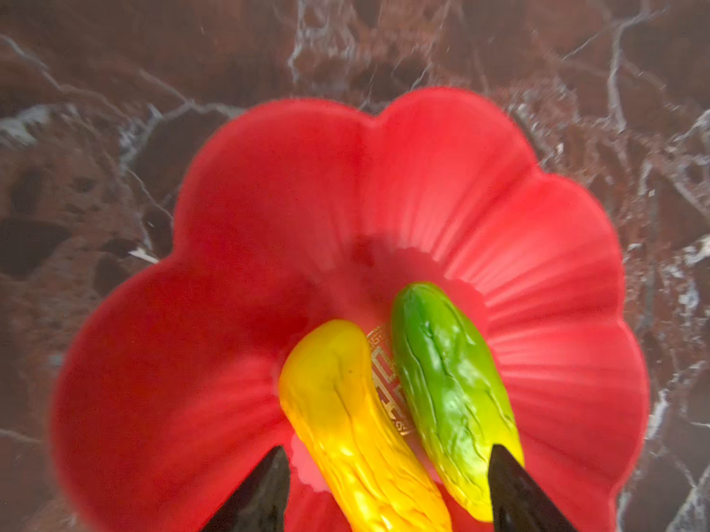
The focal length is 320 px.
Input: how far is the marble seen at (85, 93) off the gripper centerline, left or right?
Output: 130 millimeters left
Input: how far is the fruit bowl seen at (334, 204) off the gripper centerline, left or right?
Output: 23 millimeters left
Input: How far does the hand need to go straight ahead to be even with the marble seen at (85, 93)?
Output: about 99 millimeters
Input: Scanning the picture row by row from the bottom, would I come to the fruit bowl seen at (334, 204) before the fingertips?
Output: no
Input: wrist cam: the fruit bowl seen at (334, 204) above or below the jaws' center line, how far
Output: 51 millimeters up
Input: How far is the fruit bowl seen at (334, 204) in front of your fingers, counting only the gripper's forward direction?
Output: about 88 millimeters
